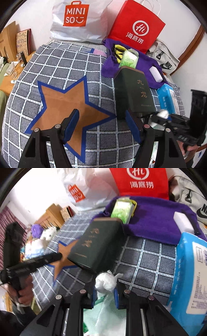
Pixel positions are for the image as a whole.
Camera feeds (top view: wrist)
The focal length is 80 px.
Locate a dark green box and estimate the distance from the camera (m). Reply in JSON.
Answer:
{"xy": [134, 91], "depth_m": 0.149}

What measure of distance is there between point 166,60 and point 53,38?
64.9cm

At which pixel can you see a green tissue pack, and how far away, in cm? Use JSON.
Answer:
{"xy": [128, 59], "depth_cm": 23.9}

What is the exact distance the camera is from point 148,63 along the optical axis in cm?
37.9

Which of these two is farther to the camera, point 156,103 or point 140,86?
point 156,103

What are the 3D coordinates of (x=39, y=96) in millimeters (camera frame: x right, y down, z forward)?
(-138, 15, 133)

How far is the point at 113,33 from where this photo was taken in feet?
1.007

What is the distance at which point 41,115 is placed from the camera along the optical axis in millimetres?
120

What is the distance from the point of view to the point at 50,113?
129 millimetres

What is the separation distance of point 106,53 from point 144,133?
0.272 metres

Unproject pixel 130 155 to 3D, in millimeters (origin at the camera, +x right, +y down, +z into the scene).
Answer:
(66, 154, 130)

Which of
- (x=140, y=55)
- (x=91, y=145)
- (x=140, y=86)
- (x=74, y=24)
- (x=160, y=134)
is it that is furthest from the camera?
(x=140, y=55)

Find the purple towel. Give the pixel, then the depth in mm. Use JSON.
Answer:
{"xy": [146, 60], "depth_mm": 382}

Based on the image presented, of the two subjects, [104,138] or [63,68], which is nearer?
[104,138]

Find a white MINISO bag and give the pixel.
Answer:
(77, 22)

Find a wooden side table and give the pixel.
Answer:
(7, 83)

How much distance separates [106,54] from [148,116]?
26.4cm

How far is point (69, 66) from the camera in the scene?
204mm

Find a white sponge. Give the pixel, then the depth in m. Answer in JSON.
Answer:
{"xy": [156, 74], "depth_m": 0.319}

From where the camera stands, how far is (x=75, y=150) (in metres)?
0.111

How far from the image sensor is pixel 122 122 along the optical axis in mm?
172

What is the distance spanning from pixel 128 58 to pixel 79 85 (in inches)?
7.03

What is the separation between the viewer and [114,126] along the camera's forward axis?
0.161 meters
